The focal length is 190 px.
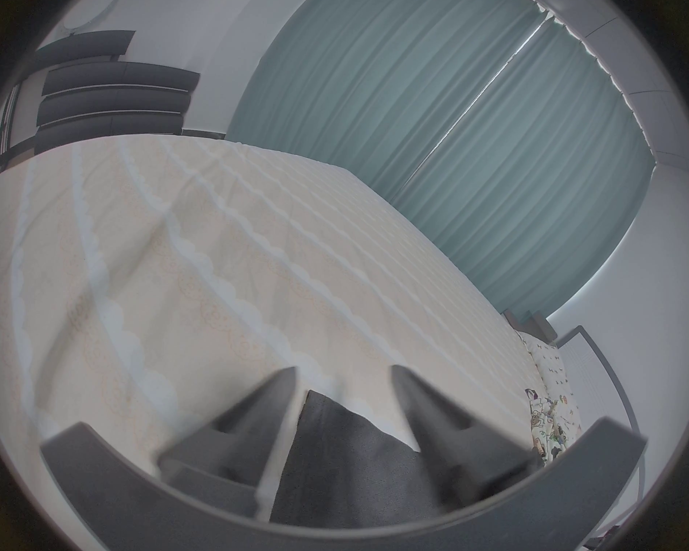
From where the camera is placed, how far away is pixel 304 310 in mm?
166

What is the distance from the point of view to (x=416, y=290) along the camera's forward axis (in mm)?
356

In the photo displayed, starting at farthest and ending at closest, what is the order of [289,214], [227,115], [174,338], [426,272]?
1. [227,115]
2. [426,272]
3. [289,214]
4. [174,338]

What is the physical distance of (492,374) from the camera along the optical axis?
325mm

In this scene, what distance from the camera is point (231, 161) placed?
0.285 m

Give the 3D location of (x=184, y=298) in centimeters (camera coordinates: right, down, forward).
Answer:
(-11.0, 1.6, 10.6)

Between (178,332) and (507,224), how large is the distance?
63.22 inches

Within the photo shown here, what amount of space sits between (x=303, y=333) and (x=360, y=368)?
60 millimetres

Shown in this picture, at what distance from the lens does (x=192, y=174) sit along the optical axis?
19.5 centimetres

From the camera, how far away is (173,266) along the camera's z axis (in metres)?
0.113

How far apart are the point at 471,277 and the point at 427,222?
1.775 feet

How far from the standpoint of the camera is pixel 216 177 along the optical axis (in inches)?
8.82

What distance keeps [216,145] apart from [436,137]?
127.2cm

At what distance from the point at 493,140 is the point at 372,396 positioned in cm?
152.7

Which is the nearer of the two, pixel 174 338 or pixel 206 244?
pixel 174 338

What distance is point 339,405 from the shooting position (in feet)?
0.366

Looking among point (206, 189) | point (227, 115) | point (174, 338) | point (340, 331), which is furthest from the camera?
point (227, 115)

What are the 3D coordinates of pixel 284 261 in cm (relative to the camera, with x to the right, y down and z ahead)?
(-6.3, -1.4, 19.2)

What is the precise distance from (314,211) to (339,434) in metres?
0.318

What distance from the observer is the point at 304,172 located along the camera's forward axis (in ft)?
1.617

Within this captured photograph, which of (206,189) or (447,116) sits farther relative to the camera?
(447,116)

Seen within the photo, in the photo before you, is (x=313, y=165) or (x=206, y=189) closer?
(x=206, y=189)

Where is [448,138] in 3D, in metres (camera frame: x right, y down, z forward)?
(0.677, -0.881, 0.965)
